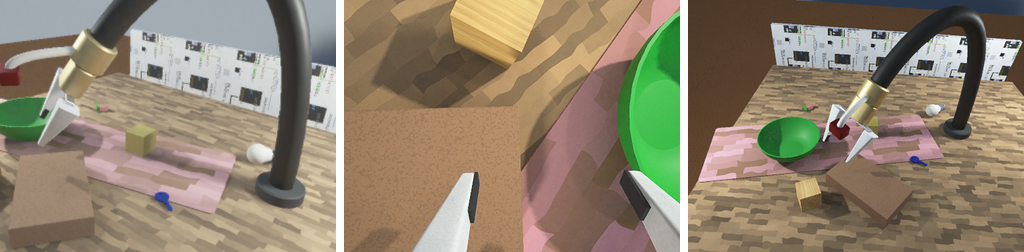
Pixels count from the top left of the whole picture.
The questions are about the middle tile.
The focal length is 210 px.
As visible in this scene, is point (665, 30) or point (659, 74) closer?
point (665, 30)

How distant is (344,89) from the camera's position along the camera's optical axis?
0.168 m

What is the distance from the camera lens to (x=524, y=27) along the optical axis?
0.143m

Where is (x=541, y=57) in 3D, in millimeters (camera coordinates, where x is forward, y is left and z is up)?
(198, -28, 63)

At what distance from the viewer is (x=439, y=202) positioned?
14.8 cm

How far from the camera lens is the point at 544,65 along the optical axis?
0.199 meters

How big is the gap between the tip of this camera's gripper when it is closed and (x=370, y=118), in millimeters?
118

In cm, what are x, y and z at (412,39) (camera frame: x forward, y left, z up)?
(17.6, 8.1, 7.1)

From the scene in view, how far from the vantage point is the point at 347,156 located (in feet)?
0.446

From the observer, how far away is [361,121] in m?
0.137

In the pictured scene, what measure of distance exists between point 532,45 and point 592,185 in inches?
5.76

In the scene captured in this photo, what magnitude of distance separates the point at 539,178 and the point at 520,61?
0.109 metres

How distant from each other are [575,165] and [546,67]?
9.7cm

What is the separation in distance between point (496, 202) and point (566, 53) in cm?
14.7

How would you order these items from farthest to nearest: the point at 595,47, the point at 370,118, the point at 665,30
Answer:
the point at 595,47 > the point at 665,30 > the point at 370,118

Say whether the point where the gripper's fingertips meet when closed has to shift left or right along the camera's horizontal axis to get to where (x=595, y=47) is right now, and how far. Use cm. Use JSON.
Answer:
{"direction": "right", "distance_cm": 6.1}

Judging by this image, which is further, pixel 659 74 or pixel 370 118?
pixel 659 74

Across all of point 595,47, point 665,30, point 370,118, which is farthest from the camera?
point 595,47

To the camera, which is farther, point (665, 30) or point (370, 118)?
point (665, 30)

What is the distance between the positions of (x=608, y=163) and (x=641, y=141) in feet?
0.130

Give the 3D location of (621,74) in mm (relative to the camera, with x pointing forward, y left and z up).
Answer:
(212, -108, 50)

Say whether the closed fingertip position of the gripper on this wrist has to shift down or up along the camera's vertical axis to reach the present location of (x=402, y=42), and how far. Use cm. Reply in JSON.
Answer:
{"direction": "up", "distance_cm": 9.5}

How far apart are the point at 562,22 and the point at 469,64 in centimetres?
9.6

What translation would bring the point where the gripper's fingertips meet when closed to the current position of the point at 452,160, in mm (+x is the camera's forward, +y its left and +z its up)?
(35, 62, 4)

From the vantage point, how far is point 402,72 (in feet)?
0.576

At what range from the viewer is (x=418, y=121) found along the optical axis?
14.4 centimetres

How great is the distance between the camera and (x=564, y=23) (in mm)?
202
